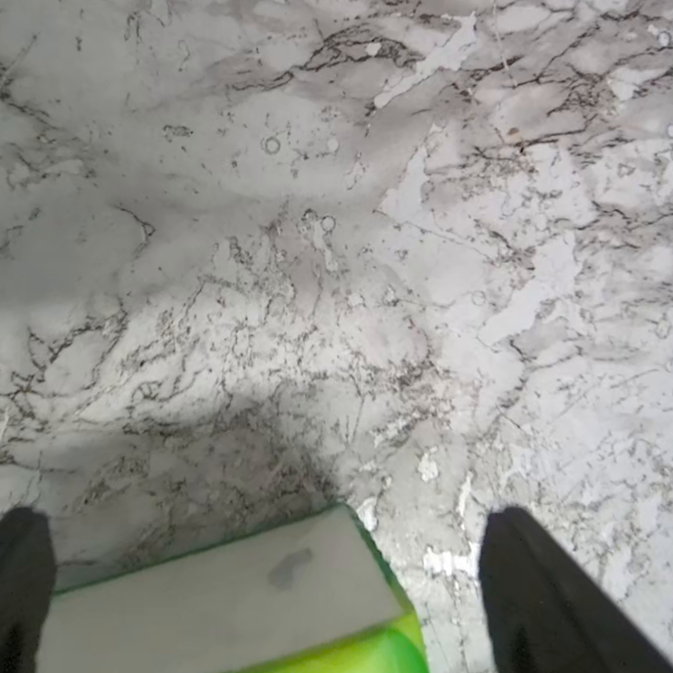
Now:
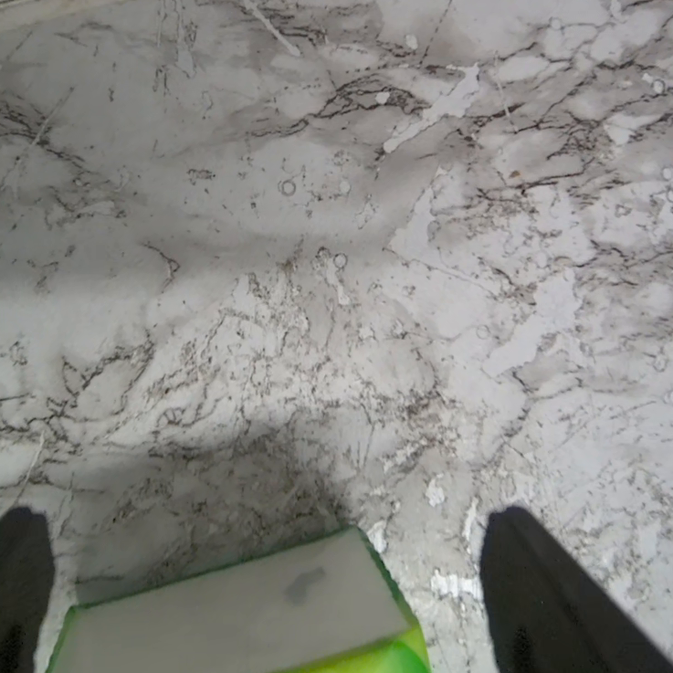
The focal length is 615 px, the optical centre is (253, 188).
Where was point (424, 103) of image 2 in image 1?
[417, 55]
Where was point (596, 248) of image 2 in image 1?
[598, 210]
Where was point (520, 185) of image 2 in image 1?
[518, 143]
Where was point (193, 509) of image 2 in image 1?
[171, 488]
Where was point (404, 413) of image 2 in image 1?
[396, 384]
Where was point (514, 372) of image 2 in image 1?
[511, 340]
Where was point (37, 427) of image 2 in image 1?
[1, 404]
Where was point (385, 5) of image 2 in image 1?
out of view
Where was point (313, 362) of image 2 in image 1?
[299, 331]
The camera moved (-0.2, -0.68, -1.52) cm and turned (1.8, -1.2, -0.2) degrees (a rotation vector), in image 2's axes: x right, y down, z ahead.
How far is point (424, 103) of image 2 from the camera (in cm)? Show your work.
Match in image 1: (417, 55)
Lens distortion: small, but non-square pixels can throw off triangulation
Depth ≈ 22.4 cm
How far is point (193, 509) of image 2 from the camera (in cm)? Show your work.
Match in image 1: (171, 488)
Lens distortion: small, but non-square pixels can throw off triangulation
Depth ≈ 20.1 cm
